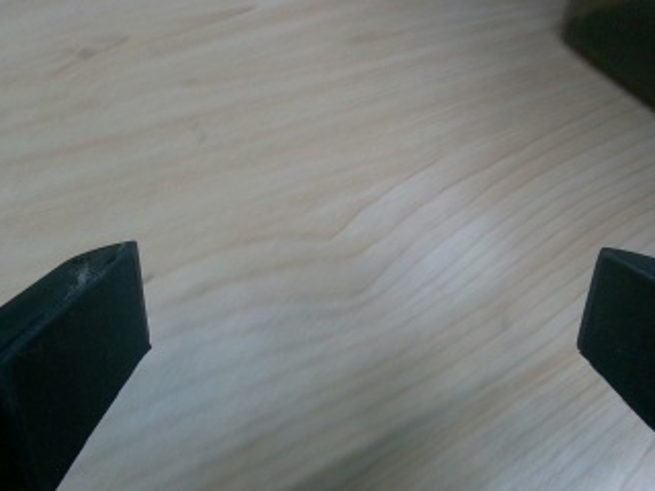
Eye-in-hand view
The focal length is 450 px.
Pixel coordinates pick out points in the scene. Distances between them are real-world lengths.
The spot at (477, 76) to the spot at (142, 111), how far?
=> ~16.3 centimetres.
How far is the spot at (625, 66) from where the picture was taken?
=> ~22.7 centimetres.
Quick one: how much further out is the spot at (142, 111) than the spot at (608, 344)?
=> ~11.6 centimetres.
